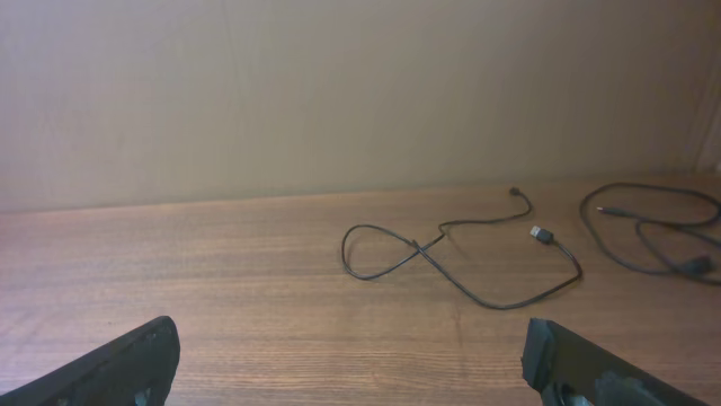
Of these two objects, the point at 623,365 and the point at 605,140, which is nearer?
the point at 623,365

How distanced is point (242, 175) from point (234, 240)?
168 millimetres

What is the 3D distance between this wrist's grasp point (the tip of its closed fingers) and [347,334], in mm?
262

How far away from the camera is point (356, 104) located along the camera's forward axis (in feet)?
1.927

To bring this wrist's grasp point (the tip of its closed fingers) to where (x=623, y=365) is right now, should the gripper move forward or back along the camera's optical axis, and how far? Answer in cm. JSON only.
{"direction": "back", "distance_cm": 2.7}

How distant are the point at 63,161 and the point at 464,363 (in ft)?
2.447

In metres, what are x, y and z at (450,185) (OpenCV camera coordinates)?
(0.159, -0.028, 0.625)

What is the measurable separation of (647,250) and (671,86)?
30.7 centimetres

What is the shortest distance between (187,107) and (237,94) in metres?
0.090

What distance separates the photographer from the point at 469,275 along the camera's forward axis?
402 mm

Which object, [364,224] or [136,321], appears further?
[364,224]

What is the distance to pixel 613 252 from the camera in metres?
0.416

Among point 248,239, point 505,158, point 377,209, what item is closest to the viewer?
point 248,239

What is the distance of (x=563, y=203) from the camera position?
1.735 ft

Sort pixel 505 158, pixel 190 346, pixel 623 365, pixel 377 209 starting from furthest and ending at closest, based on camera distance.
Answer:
pixel 505 158 > pixel 377 209 > pixel 190 346 > pixel 623 365

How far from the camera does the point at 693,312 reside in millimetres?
325

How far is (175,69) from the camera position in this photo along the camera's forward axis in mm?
577

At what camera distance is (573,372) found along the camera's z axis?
77mm

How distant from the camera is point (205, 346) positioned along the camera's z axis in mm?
343

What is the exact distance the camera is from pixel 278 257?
0.471 m

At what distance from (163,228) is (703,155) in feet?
2.882

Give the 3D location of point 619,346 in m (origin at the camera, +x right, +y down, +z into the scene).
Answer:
(0.218, 0.120, 0.300)

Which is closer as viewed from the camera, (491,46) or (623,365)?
(623,365)

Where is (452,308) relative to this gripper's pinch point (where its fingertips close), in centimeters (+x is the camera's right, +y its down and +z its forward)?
(9.4, 7.0, 26.4)

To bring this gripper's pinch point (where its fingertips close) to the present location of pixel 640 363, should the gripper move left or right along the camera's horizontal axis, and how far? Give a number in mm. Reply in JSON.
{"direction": "right", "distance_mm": 223}

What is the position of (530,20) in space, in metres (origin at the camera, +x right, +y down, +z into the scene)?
(0.250, -0.261, 0.522)

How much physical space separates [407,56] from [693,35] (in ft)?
1.341
